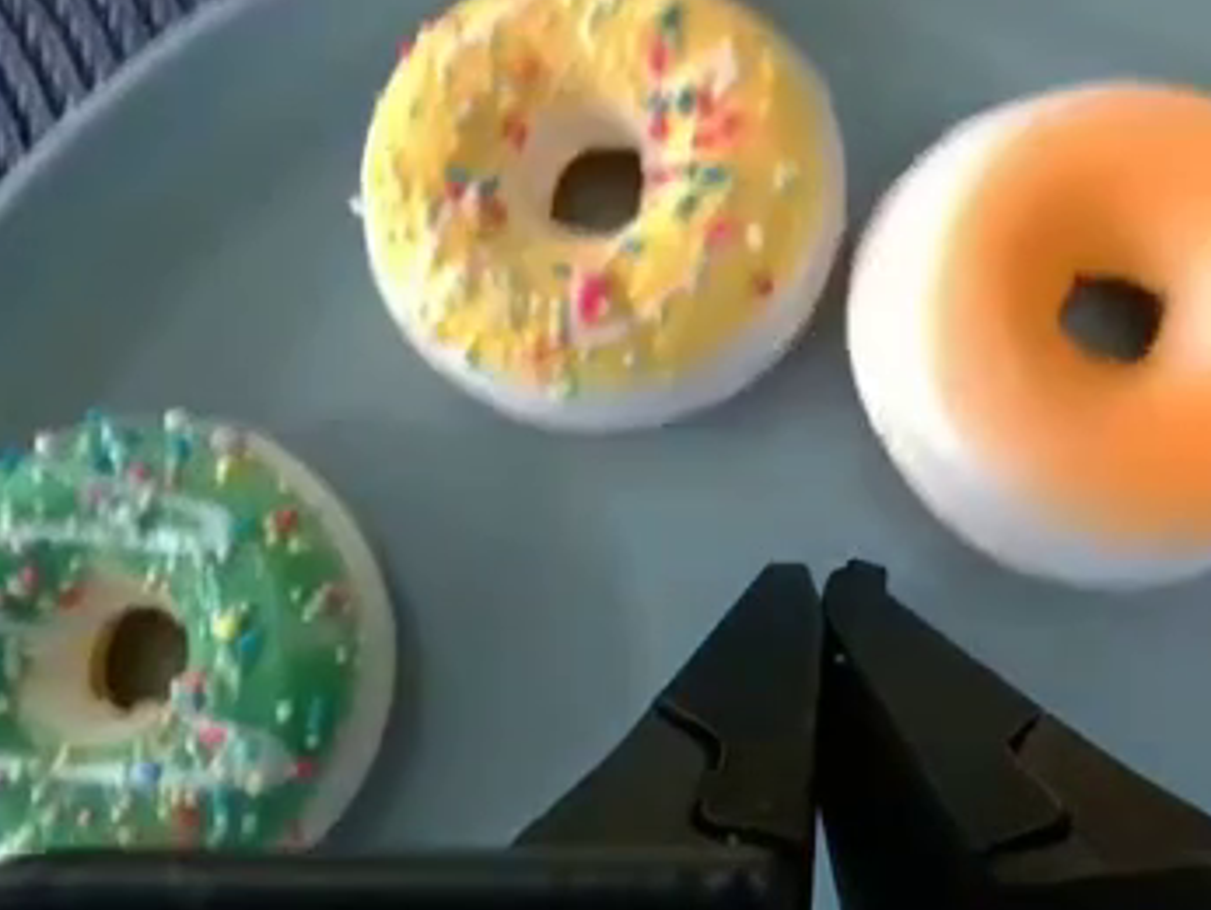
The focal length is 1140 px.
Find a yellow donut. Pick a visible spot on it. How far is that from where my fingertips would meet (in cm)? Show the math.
Where the fingertips would meet: pixel (831, 628), depth ≈ 11.0 cm
Yellow donut: pixel (596, 330), depth ≈ 10.8 cm
Forward = object depth - fingertip depth = 10.8 - 11.0 = -0.2 cm
Right of the fingertips ≈ -2.2 cm
Down from the fingertips ≈ -2.9 cm
Distance = √(forward² + right² + down²) = √((-0.2)² + (-2.2)² + (-2.9)²) = 3.6 cm
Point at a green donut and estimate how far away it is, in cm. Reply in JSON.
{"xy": [138, 628], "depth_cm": 11.7}
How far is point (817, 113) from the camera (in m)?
0.11
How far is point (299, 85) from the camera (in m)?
0.13
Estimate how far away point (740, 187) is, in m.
0.11
